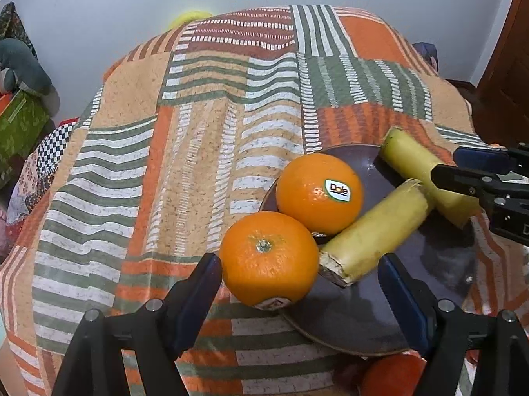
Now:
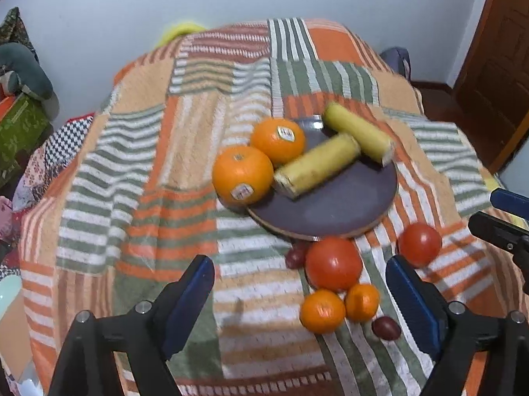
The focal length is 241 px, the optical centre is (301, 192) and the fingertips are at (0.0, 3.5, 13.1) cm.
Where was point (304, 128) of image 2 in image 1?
[358, 173]
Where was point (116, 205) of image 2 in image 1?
[92, 276]
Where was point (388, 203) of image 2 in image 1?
[463, 282]
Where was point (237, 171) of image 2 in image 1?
[263, 271]
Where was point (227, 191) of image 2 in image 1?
[249, 303]
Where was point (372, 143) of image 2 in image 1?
[451, 198]
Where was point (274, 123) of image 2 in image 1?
[316, 167]
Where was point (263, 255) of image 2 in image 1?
[301, 371]
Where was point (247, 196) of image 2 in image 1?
[278, 306]
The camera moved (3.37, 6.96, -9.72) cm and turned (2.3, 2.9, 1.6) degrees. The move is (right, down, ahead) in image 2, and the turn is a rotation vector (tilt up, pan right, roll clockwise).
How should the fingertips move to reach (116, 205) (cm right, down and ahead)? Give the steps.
Match in image 1: (92, 276)
Lens distortion: too large to triangulate
Depth ≈ 22.5 cm
Right of the camera ≈ -22.1 cm
Down from the camera ≈ 1.5 cm
Offset = (right, down, depth) - fingertips = (-22.1, 1.5, 22.5) - (0.0, 3.5, 13.1) = (-22.1, -2.0, 9.4) cm
Between the fingers? no
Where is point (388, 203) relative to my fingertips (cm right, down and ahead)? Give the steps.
Match in image 1: (463, 282)
Lens distortion: too large to triangulate
Depth ≈ 25.4 cm
Right of the camera ≈ 9.7 cm
Down from the camera ≈ 1.2 cm
Offset = (right, down, depth) - fingertips = (9.7, 1.2, 25.4) - (0.0, 3.5, 13.1) = (9.7, -2.3, 12.3) cm
Between the fingers? no
